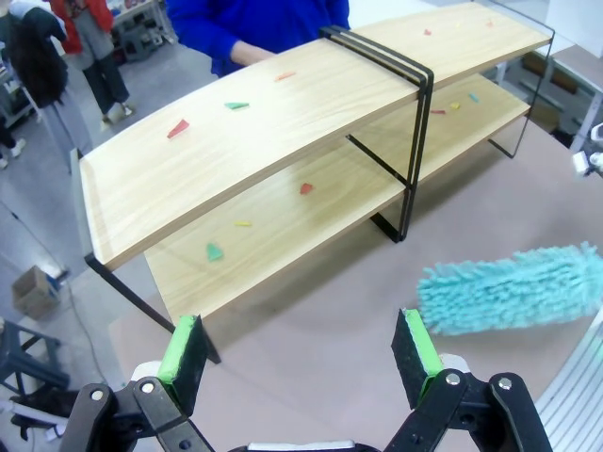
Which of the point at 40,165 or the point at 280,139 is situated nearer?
the point at 280,139

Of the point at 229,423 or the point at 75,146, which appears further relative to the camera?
the point at 75,146

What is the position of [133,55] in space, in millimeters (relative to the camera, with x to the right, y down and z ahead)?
(-2009, -2105, 3367)

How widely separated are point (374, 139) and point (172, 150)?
0.363m

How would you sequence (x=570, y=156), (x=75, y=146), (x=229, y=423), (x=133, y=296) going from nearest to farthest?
1. (x=133, y=296)
2. (x=229, y=423)
3. (x=570, y=156)
4. (x=75, y=146)

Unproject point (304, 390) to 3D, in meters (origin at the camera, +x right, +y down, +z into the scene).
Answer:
(0.005, 0.257, 0.513)

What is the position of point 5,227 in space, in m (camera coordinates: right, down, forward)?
(-2.487, -0.031, 2.093)

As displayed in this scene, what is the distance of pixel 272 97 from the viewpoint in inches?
15.05

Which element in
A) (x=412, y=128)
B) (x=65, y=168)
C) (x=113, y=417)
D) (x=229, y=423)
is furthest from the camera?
(x=65, y=168)

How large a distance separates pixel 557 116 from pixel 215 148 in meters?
2.371

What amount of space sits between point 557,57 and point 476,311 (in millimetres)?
1570

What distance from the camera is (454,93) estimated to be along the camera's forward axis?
637 mm

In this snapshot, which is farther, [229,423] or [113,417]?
[229,423]

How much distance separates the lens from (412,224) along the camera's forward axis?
2.174ft

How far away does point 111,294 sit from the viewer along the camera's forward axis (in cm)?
162.7

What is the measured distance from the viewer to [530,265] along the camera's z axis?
0.383 meters

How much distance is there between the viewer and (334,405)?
493 millimetres

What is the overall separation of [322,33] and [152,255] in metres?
0.430

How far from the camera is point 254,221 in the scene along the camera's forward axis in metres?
0.513

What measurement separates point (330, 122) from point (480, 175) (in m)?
0.531

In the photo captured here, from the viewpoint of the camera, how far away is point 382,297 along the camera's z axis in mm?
587

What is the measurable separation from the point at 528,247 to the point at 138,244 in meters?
0.686

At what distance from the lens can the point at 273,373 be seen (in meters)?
0.535
